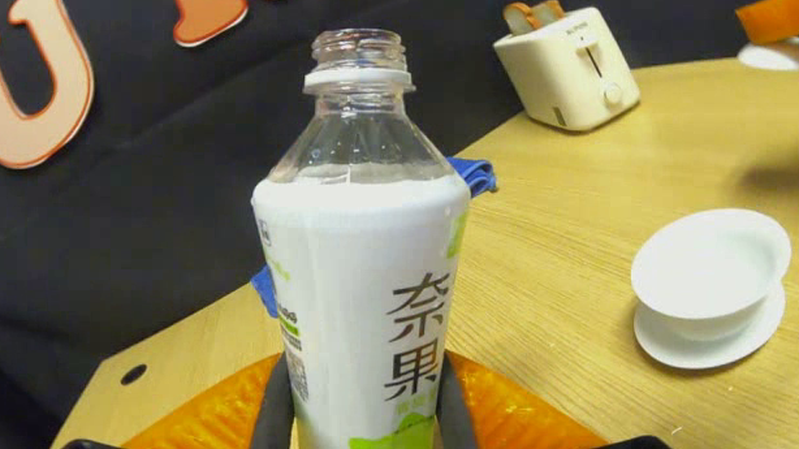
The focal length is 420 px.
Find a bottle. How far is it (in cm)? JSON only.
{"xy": [363, 197], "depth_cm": 9.0}
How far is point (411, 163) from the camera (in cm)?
9.8
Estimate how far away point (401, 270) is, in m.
0.09
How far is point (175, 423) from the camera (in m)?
0.09
